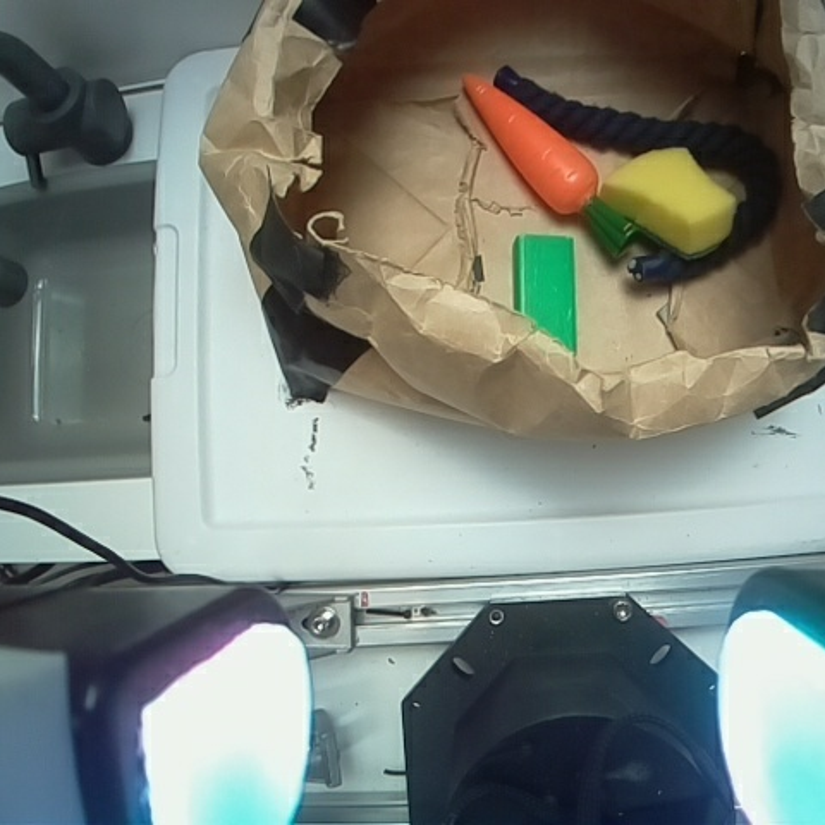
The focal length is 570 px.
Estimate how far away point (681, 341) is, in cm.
28.6
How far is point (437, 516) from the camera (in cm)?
28.9
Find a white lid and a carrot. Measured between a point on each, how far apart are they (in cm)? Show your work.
White lid: pixel (540, 483), depth ~ 29.0 cm
Carrot: pixel (533, 143), depth ~ 28.2 cm
Difference in the image plane ~ 17.2 cm
Depth difference = 29.0 - 28.2 = 0.8 cm
Total distance = sqrt(difference in the image plane**2 + depth difference**2) = sqrt(17.2**2 + 0.8**2) = 17.2 cm
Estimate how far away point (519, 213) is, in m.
0.29
